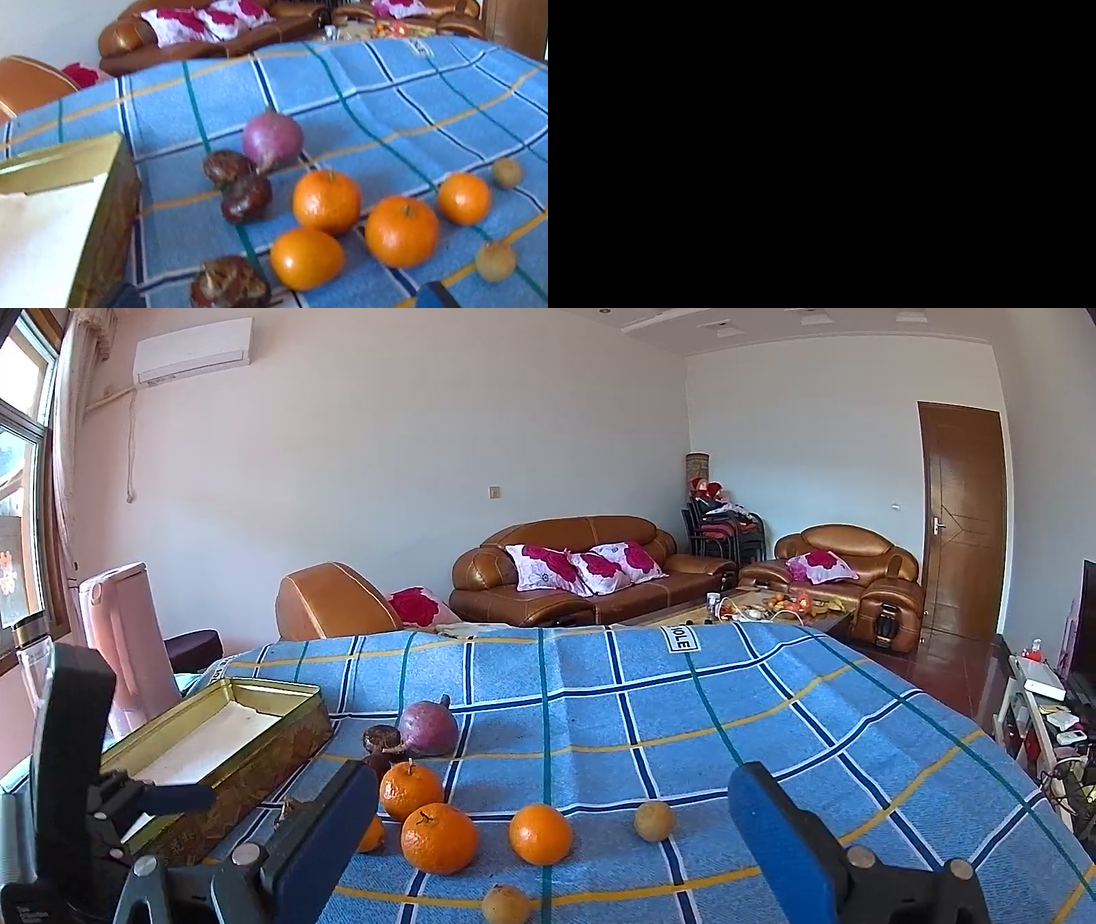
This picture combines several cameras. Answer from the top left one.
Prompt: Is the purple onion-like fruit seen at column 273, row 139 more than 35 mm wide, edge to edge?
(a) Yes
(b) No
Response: a

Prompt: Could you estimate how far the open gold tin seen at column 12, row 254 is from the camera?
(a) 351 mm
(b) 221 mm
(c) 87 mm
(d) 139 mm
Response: b

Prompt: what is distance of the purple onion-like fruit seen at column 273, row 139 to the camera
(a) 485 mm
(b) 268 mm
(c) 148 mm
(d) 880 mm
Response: b

